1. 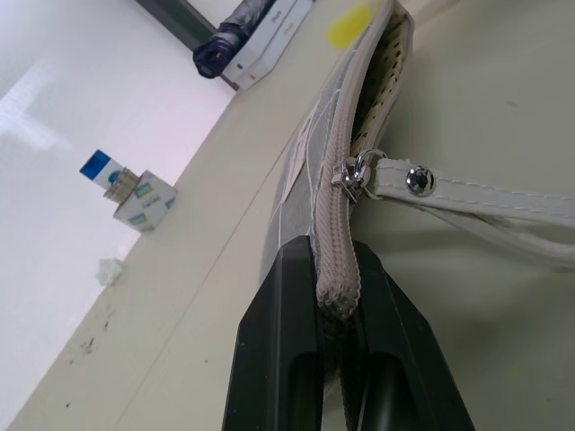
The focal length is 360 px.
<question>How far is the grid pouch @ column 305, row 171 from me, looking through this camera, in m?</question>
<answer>0.122 m</answer>
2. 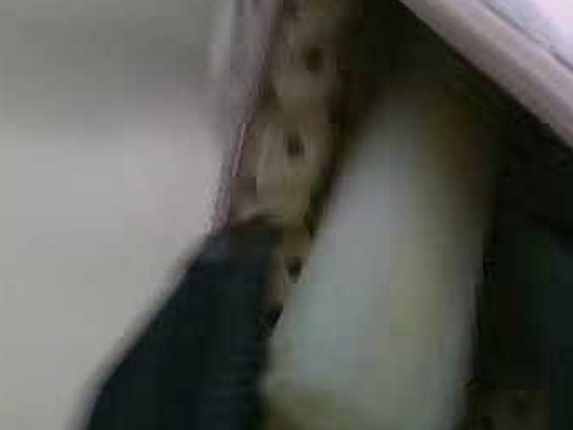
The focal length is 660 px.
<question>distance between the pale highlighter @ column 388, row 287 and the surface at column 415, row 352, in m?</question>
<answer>0.009 m</answer>
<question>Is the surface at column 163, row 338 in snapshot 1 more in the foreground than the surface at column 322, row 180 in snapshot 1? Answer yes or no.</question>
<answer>no</answer>
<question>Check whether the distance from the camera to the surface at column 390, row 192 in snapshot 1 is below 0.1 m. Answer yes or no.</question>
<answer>yes</answer>
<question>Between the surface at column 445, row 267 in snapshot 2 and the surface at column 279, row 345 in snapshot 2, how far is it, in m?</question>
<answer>0.027 m</answer>
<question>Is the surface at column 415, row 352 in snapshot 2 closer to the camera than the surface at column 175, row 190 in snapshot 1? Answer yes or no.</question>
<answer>yes</answer>
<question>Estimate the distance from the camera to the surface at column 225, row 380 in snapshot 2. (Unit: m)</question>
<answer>0.071 m</answer>
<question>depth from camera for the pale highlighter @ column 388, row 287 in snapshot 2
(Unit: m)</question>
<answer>0.090 m</answer>
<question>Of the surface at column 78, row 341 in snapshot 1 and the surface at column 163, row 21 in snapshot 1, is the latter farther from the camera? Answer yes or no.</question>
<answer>yes</answer>
